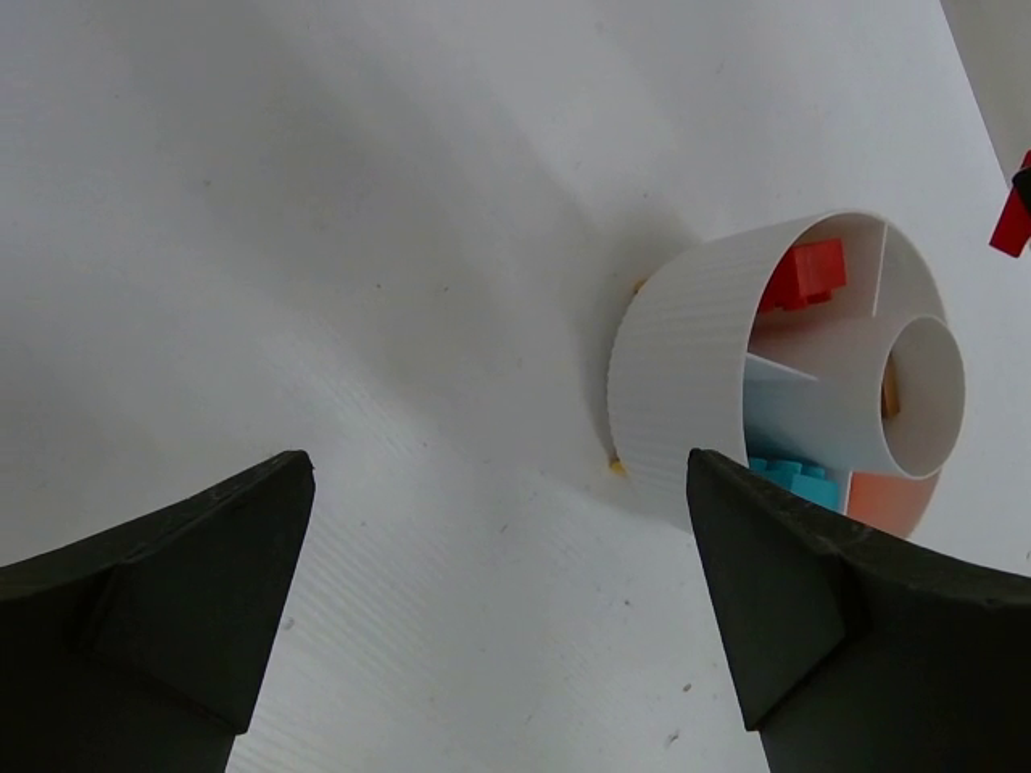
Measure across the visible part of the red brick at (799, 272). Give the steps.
Actual span ~ 2.5 cm
Edge pixels: (795, 245), (806, 307)
Span in pixels = sqrt((806 - 795)**2 + (307 - 245)**2) = 63 px
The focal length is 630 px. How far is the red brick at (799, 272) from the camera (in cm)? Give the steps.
Depth = focal length * actual span / span in pixels = 630 * 2.5 / 63 = 25.0 cm
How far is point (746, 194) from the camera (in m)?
0.350
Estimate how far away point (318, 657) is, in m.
0.236
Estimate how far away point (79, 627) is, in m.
0.073
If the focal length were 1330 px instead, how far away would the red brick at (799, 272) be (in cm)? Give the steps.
Depth = focal length * actual span / span in pixels = 1330 * 2.5 / 63 = 52.8 cm
